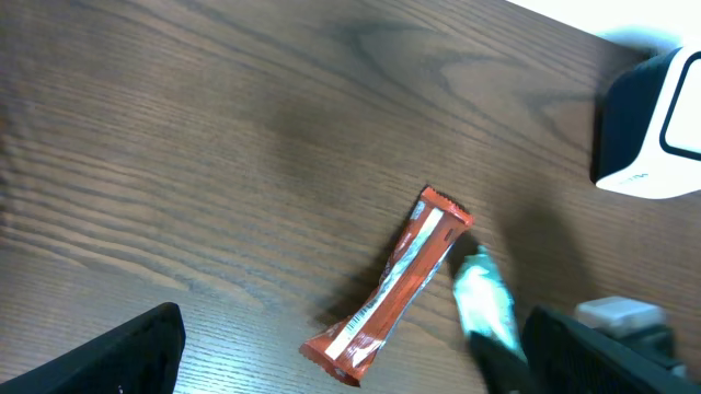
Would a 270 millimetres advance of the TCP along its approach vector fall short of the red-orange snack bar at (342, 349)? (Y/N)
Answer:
N
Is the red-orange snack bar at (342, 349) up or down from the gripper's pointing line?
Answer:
down
